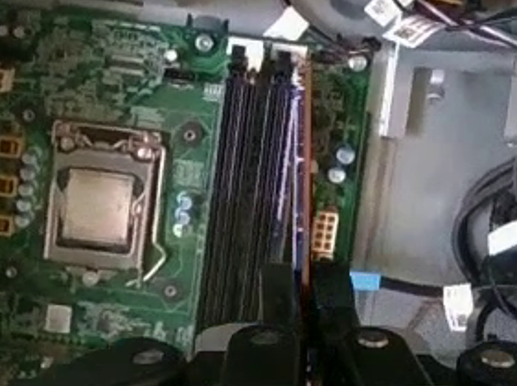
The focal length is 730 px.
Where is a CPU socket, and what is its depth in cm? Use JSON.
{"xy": [105, 168], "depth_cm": 33.7}
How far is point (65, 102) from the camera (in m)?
0.338
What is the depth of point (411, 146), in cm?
36.4
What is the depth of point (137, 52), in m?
0.338
